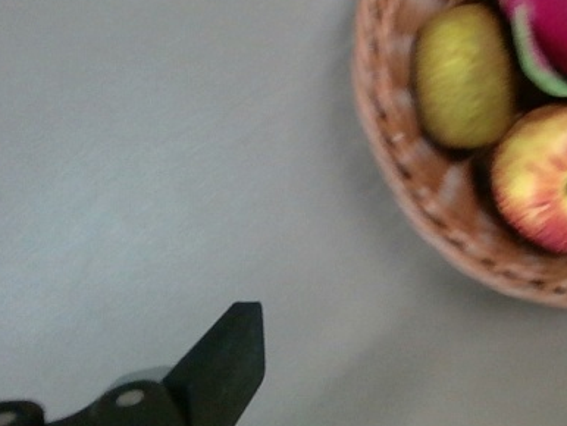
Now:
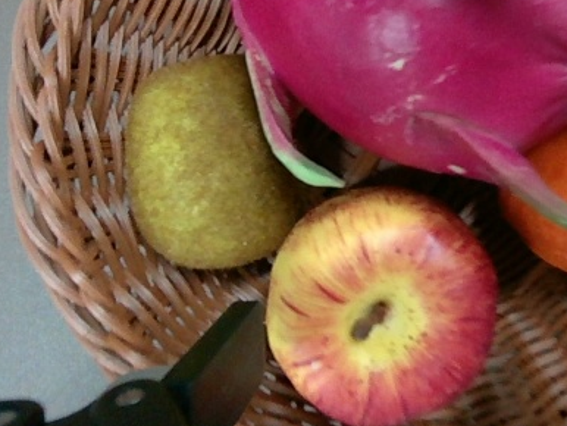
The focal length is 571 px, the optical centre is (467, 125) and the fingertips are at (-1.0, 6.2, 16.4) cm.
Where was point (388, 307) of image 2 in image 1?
out of view
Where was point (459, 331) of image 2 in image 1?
out of view
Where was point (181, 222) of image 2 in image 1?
[462, 112]
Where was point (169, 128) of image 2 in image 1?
[460, 51]
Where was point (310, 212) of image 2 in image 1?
[525, 117]
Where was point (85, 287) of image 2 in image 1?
[398, 144]
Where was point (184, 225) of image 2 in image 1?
[463, 114]
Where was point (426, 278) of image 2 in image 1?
out of view
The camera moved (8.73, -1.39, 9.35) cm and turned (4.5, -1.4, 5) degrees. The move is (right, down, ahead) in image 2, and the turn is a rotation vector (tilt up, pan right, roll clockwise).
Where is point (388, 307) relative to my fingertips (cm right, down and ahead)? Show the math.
In image 1: out of view, so can't triangulate
Depth by eye ≈ 16.3 cm
Right of the camera = (x - centre x) × depth / focal length = (388 - 467) × 16.3 / 571 = -2.3 cm
Down from the camera = (y - centre y) × depth / focal length = (307 - 125) × 16.3 / 571 = 5.2 cm
From the fingertips = (right, down, depth) - fingertips = (-2.3, 5.2, 16.3) - (-1.0, 6.2, 16.4) = (-1.3, -1.0, -0.1) cm
Between the fingers? maybe
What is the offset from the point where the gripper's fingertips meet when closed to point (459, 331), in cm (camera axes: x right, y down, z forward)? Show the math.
In image 1: out of view, so can't triangulate
Depth by eye ≈ 16.6 cm
Right of the camera = (x - centre x) × depth / focal length = (459 - 467) × 16.6 / 571 = -0.2 cm
Down from the camera = (y - centre y) × depth / focal length = (331 - 125) × 16.6 / 571 = 6.0 cm
From the fingertips = (right, down, depth) - fingertips = (-0.2, 6.0, 16.6) - (-1.0, 6.2, 16.4) = (0.8, -0.2, 0.2) cm
Between the fingers? yes
